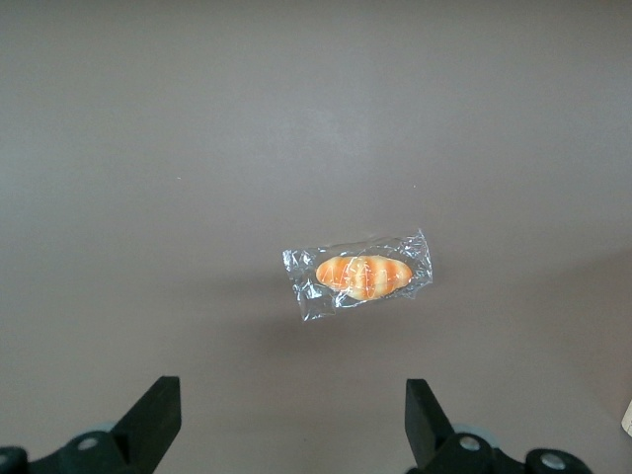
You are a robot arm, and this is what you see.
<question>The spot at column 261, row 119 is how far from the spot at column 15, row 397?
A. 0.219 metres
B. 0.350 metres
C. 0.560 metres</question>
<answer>C</answer>
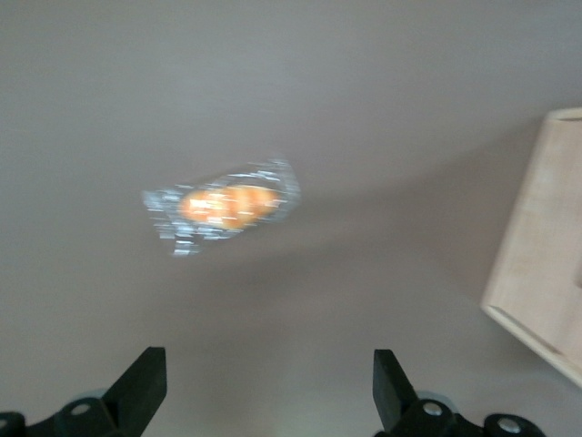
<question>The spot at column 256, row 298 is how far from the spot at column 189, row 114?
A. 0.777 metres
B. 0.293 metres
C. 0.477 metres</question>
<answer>B</answer>
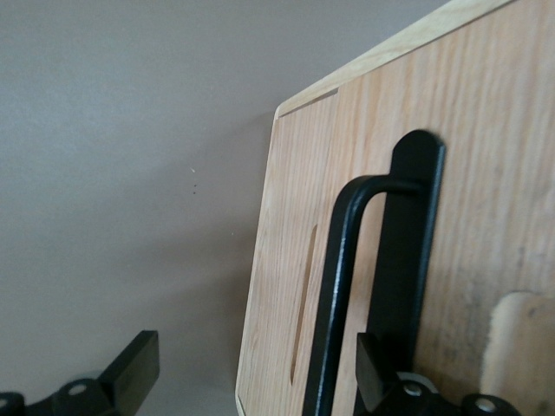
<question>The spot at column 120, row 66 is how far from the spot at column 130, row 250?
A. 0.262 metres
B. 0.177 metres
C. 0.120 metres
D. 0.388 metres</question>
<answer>B</answer>
